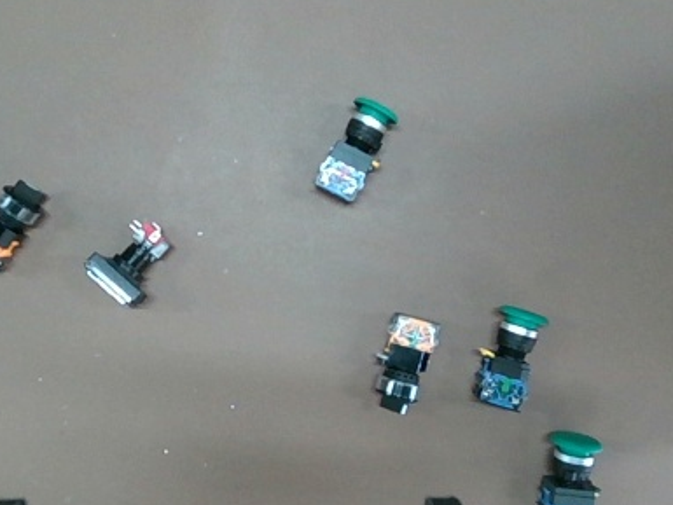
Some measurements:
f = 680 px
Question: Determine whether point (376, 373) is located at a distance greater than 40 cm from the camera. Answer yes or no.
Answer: Yes.

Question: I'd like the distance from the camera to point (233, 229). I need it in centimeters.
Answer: 55.1 cm.

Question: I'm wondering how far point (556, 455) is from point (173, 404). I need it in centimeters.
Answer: 30.8 cm.

